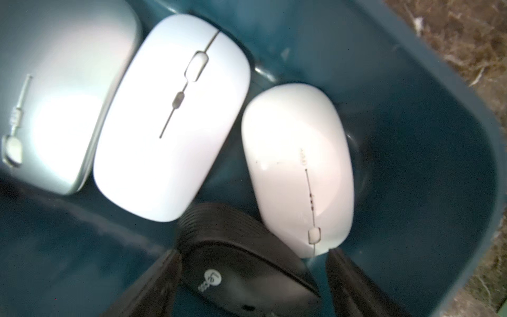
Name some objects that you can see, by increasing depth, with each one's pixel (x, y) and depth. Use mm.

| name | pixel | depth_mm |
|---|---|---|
| white computer mouse | [170, 116] | 89 |
| black computer mouse | [230, 259] | 89 |
| white computer mouse | [297, 154] | 95 |
| blue plastic bin | [122, 235] | 119 |

